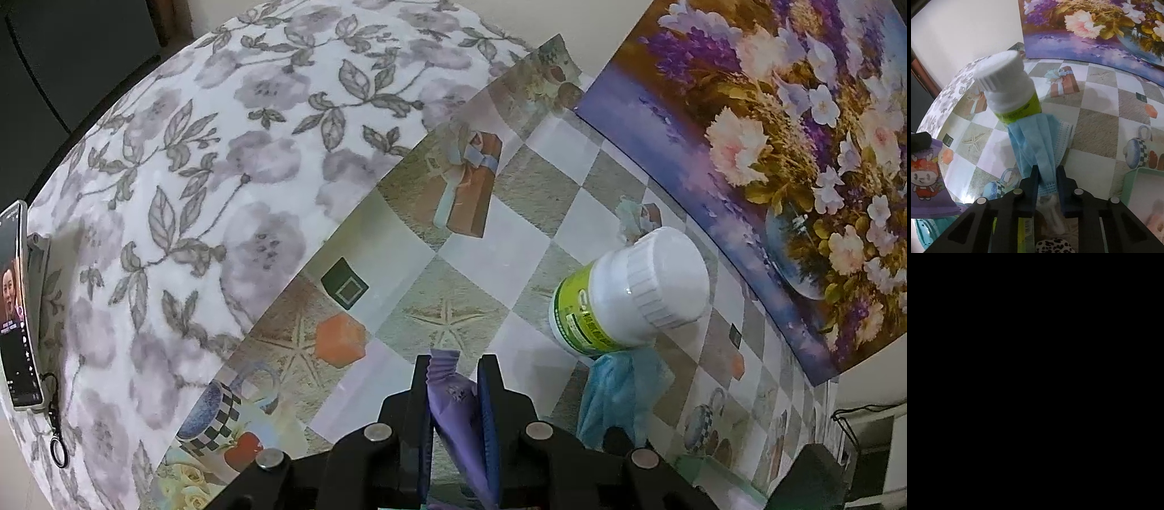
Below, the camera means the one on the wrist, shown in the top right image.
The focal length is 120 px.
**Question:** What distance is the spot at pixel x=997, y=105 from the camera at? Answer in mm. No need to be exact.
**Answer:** 115

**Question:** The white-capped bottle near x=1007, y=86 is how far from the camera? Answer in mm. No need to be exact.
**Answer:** 100

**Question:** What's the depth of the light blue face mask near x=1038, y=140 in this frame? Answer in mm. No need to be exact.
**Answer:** 116

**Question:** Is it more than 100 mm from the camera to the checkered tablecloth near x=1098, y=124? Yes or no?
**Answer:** yes

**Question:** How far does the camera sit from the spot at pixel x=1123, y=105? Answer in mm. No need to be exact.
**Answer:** 155

